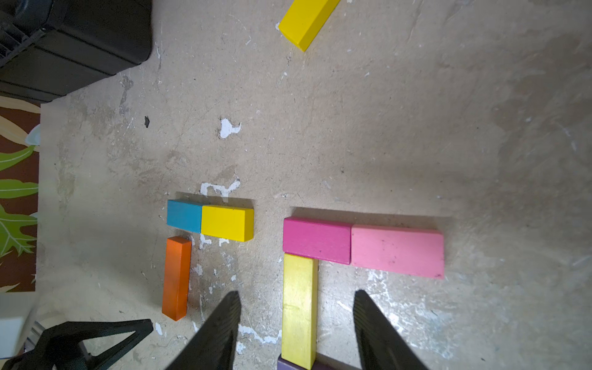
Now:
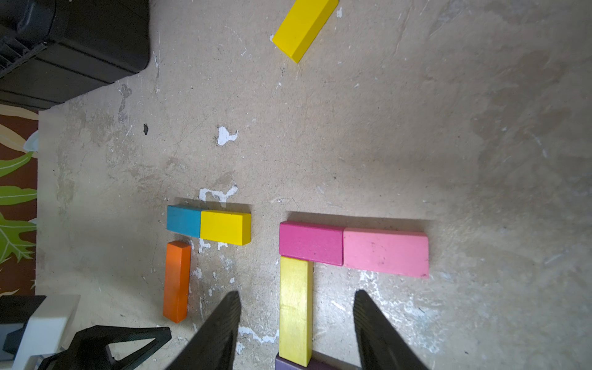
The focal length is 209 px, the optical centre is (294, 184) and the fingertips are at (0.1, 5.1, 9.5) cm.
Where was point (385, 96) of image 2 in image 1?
[398, 85]
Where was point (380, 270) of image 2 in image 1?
[390, 270]
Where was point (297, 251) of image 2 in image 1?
[301, 249]
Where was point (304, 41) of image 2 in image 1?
[312, 28]
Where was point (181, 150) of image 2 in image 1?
[182, 143]
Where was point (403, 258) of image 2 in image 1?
[415, 257]
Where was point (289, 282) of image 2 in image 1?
[293, 281]
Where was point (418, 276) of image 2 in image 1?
[431, 276]
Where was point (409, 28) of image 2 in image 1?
[425, 13]
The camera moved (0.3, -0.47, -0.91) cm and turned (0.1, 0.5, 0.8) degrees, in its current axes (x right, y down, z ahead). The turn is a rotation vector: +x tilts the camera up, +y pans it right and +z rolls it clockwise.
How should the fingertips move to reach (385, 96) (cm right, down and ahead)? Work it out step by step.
Same point in image 1: (398, 85)
Lens distortion: small, but non-square pixels can throw off triangulation
Estimated depth ≈ 17.3 cm
Right of the camera ≈ 7.6 cm
Down from the camera ≈ -6.8 cm
Offset = (right, down, depth) - fingertips = (7.6, -6.8, 17.3) - (0.1, 5.1, 9.5) = (7.5, -11.9, 7.8) cm
Would the fingertips close on that exact spot? no
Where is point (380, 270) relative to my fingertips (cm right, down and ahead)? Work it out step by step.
Same point in image 1: (390, 270)
Lens distortion: small
With the camera's turn undone = (390, 270) rotated by (-0.1, -0.5, -0.8) degrees = (389, 269)
Shift in x = 389 - 380 = 9 px, too small to triangulate
Estimated depth ≈ 16.1 cm
Right of the camera ≈ 6.7 cm
Down from the camera ≈ 6.2 cm
Offset = (right, down, depth) - fingertips = (6.7, 6.2, 16.1) - (0.1, 5.1, 9.5) = (6.6, 1.1, 6.6) cm
Would the fingertips close on that exact spot? no
